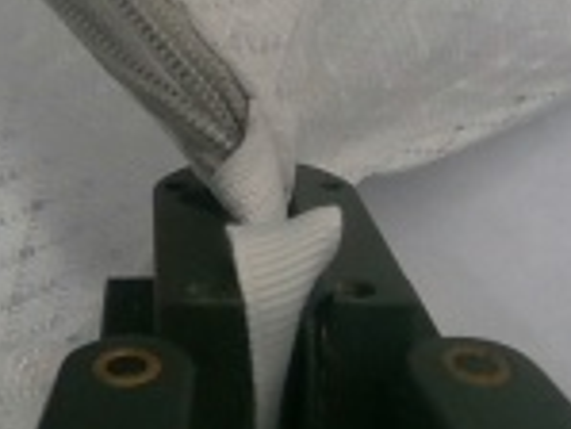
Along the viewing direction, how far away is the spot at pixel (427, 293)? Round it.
The camera is 14 cm from the spot at pixel (427, 293).
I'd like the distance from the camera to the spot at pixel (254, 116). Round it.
9 cm from the camera.
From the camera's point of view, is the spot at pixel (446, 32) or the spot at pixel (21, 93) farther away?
The spot at pixel (446, 32) is further away.
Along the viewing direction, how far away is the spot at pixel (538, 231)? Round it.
About 15 cm.
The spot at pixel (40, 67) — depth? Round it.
13 cm from the camera.
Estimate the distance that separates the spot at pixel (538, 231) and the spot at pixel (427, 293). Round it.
Somewhere around 2 cm.
